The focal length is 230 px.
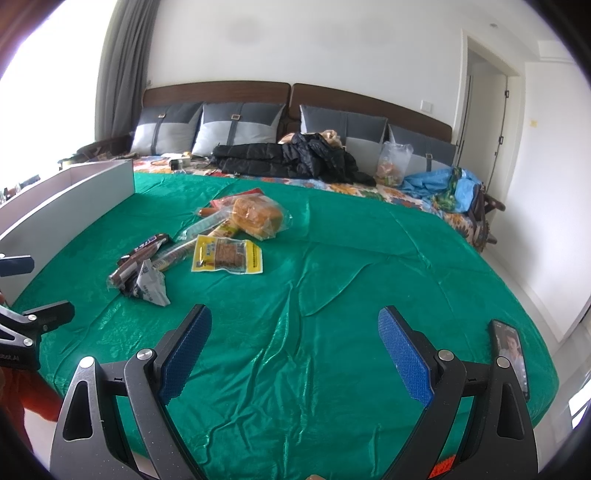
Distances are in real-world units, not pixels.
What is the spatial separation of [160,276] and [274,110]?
141.7 centimetres

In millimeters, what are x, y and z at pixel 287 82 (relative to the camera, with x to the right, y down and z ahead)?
(-39, -1150, 1309)

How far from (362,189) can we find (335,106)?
2.343 feet

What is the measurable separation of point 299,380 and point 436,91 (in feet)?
6.618

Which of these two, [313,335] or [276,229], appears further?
[276,229]

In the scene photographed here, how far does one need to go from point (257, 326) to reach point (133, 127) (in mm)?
2122

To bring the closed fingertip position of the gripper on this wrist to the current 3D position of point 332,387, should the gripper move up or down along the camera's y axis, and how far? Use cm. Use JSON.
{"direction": "down", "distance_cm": 9.7}

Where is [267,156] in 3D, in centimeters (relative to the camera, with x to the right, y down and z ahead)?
(-13.3, -45.8, 111.5)

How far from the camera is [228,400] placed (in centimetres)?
15.4

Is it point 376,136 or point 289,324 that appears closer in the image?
point 289,324

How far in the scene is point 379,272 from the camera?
0.346 meters

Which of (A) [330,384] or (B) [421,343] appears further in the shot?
(A) [330,384]

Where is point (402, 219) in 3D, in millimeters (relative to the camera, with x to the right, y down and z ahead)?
(307, -69, 577)

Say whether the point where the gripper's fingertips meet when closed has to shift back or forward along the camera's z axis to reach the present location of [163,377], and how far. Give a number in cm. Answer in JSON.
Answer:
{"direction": "back", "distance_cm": 7.1}

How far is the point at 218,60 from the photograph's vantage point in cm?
124.4

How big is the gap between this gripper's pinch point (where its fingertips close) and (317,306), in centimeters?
14.9

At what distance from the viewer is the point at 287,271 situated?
32.2cm

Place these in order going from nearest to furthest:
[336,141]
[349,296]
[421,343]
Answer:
1. [421,343]
2. [349,296]
3. [336,141]

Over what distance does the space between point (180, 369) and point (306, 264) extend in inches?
11.01

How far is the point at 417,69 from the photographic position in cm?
115.5

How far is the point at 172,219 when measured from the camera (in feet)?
1.362

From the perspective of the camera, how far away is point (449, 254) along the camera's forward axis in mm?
429

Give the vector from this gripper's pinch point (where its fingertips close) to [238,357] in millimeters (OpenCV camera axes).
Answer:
(-53, 73, 65)

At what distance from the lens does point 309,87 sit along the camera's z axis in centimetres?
129.1

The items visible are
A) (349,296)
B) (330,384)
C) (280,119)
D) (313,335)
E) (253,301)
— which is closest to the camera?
(330,384)

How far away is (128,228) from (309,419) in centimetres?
44.1

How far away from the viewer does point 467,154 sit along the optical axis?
147.3 centimetres
